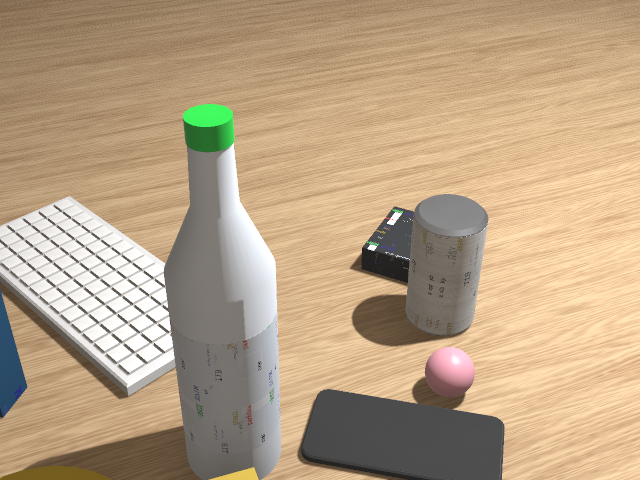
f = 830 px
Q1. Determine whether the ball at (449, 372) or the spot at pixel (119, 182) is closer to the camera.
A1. ball at (449, 372)

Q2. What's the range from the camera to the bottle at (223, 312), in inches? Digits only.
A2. 21.3

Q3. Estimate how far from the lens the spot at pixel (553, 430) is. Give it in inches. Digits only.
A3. 27.3

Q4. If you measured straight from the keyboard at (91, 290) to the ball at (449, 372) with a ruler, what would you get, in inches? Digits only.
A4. 14.0

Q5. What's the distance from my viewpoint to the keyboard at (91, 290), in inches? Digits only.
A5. 32.0

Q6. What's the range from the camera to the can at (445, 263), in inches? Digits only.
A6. 28.9

